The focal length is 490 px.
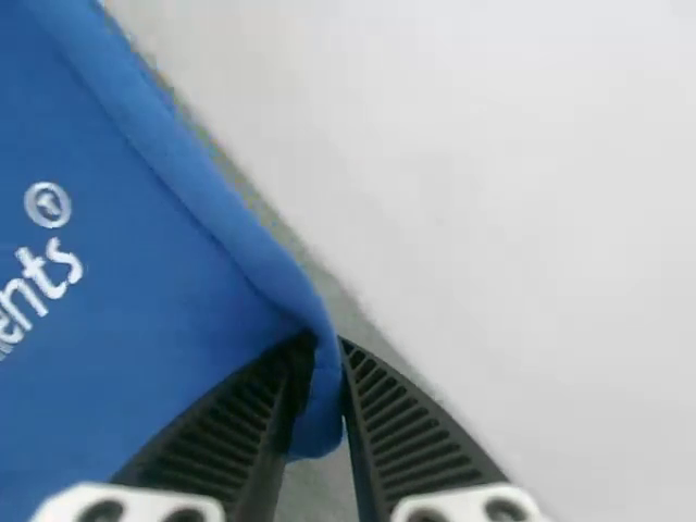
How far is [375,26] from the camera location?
31.5 cm

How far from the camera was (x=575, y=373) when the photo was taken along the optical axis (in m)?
0.39

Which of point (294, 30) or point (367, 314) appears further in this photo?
point (367, 314)

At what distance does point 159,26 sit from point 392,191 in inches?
8.54

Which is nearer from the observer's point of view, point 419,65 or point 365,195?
point 419,65

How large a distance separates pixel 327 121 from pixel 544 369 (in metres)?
0.26

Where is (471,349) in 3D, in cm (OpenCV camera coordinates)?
(9.5, 7.5, 41.6)

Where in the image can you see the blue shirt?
[129, 305]

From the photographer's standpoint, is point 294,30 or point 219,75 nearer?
point 294,30

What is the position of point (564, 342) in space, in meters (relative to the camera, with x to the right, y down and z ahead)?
(0.160, 0.062, 0.381)

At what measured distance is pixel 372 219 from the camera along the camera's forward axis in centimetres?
39.7

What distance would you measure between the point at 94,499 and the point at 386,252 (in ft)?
1.13

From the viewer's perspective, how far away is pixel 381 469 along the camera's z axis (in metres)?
0.09

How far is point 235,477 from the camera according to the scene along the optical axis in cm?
8.2

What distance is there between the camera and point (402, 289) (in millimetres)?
416

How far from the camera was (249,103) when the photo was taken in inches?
15.26

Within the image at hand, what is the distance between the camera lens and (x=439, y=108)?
32.9 cm

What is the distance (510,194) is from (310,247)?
178 millimetres
